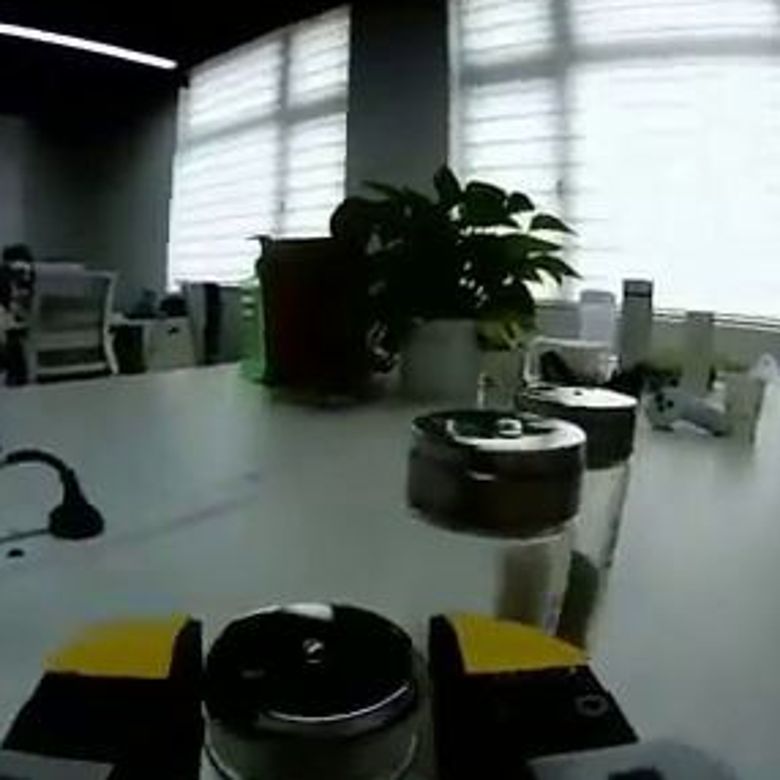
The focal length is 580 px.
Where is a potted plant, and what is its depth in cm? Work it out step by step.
Pixel: (456, 263)
Edges: (361, 194), (520, 339)
Apparent size = √((520 − 361)² + (339 − 194)²) = 215 px
Actual size ≈ 34.0 cm
Depth = focal length × actual size / apparent size = 580 × 34.0 / 215 = 91.7 cm
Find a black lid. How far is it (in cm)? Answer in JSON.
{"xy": [293, 672], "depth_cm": 9.8}
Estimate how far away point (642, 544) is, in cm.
34.6
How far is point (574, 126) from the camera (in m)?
2.222
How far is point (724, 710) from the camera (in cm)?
16.6
